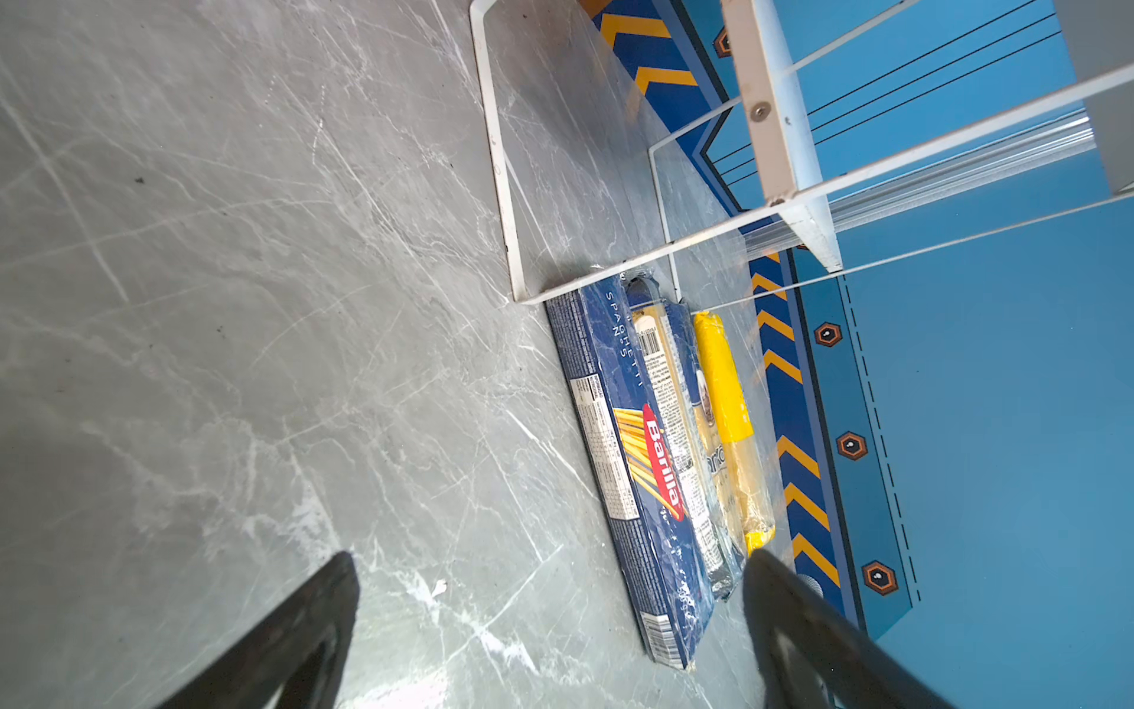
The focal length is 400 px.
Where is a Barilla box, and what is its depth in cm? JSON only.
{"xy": [592, 326], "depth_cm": 26.9}
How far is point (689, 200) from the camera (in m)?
0.592
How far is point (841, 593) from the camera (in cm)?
68.1
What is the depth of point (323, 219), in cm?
17.8
